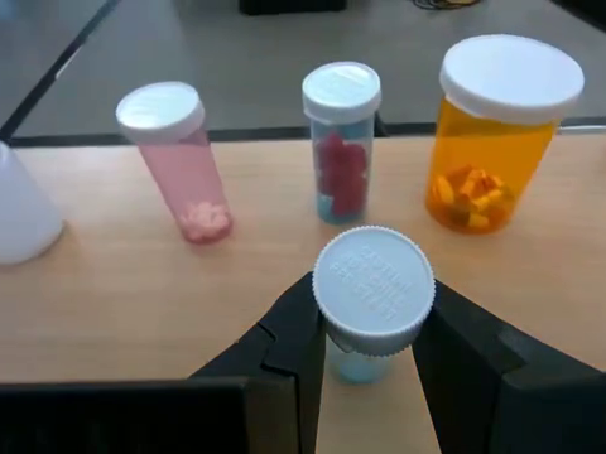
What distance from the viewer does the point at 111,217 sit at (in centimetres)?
19.1

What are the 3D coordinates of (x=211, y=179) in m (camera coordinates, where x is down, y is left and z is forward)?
(-0.018, 0.034, 0.157)

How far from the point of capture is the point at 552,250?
0.527 feet

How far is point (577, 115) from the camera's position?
1.594 metres

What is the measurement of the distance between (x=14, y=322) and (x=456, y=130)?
176 millimetres

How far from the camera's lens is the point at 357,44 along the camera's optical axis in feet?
6.812

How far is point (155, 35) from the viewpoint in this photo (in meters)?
2.263

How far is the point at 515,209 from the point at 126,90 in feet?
6.846

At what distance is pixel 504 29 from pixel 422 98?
812mm

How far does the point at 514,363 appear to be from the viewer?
5.8 centimetres

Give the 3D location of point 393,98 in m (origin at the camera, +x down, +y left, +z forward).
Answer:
(-0.555, -0.392, 1.752)

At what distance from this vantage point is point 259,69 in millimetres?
1975

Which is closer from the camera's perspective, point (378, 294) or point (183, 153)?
point (378, 294)

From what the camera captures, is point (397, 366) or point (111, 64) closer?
point (397, 366)

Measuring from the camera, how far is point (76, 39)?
2299mm

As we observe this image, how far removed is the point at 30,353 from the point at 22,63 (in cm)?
256.4

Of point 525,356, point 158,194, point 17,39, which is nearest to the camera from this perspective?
point 525,356
